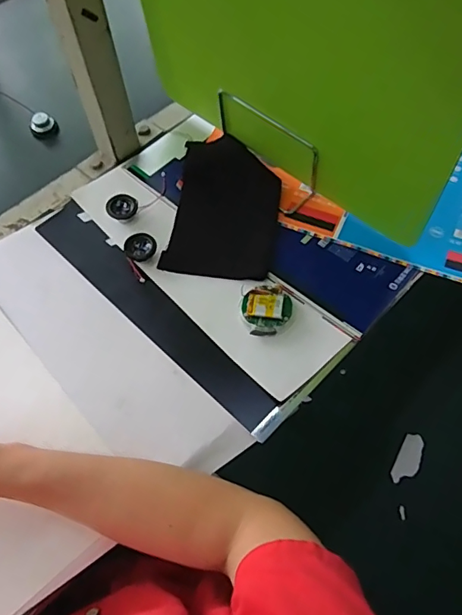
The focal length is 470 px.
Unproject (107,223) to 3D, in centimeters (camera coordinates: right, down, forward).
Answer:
(-14.8, -9.9, 57.8)

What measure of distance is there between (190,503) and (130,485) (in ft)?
0.165

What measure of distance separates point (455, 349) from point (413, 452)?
0.332 meters

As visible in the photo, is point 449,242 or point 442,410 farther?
point 442,410

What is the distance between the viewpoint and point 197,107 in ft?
2.120

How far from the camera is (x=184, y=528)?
14.55 inches

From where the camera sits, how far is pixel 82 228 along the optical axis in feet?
1.883

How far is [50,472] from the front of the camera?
378mm

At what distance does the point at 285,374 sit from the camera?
0.470 m

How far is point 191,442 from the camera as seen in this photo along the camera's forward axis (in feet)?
1.476

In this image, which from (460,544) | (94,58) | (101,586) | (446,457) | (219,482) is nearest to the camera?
(219,482)

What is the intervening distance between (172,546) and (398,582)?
99.7 centimetres

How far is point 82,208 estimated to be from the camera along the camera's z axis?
588 mm

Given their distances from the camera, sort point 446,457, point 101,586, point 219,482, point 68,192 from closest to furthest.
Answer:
point 219,482 < point 101,586 < point 68,192 < point 446,457

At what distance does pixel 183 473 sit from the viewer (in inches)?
14.76

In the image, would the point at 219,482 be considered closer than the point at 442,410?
Yes

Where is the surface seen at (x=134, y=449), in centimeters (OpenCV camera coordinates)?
(-9.3, 13.7, 44.8)

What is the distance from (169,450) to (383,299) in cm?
27.4

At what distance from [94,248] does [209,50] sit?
0.919 ft

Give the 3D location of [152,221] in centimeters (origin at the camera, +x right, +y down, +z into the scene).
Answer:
(-9.3, -10.2, 57.4)

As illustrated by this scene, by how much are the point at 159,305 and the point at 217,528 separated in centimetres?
23.8

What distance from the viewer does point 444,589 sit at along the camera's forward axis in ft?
3.407

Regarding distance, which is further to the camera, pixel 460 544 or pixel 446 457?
pixel 446 457
